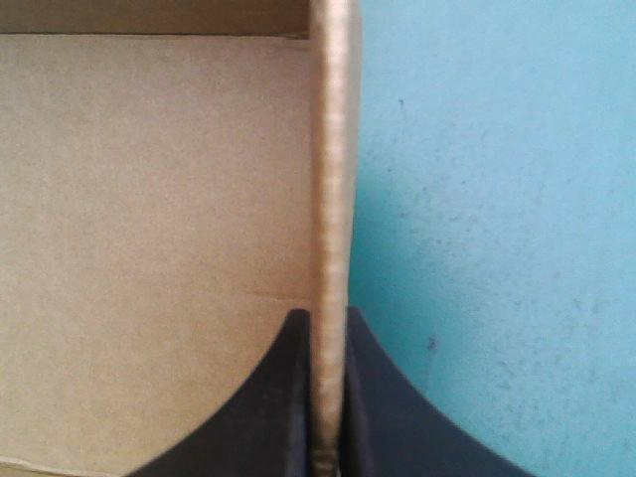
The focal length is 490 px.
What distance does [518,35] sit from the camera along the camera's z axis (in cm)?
29.4

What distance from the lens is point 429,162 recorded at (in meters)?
0.30

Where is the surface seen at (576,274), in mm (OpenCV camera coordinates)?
(145, 33, 277)

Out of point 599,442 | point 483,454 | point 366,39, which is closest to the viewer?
point 483,454

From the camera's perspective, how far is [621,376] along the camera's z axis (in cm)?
26.7

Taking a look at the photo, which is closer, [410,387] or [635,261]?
[410,387]

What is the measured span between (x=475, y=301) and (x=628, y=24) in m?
0.18

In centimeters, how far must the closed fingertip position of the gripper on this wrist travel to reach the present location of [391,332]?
18.0

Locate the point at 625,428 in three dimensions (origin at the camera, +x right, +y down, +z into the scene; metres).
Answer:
(0.165, 0.114, 0.264)

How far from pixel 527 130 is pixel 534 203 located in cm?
4.3

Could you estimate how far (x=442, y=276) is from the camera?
290mm

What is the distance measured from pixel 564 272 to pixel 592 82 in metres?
0.11

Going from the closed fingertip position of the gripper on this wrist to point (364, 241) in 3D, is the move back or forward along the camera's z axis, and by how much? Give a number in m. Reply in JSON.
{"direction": "forward", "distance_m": 0.179}

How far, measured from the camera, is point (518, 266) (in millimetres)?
283

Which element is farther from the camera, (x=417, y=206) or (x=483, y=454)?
(x=417, y=206)

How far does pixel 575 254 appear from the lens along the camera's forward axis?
0.911 ft

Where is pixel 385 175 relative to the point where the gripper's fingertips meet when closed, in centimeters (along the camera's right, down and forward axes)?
(4.1, -5.7, 18.0)

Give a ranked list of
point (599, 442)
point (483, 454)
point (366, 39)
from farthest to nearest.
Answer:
point (366, 39), point (599, 442), point (483, 454)

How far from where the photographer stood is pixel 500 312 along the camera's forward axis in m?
0.28

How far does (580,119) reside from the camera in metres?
0.28

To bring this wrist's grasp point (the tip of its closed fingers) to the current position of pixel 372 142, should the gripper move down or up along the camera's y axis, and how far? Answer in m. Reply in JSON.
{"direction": "up", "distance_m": 0.077}

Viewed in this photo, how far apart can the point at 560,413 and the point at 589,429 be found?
0.053 ft

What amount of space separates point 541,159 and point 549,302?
0.08 metres

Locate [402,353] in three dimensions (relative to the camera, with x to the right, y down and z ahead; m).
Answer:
(0.051, 0.082, 0.290)

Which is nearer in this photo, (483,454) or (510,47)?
(483,454)

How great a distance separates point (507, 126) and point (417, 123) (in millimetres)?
52

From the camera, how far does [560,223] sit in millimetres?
281
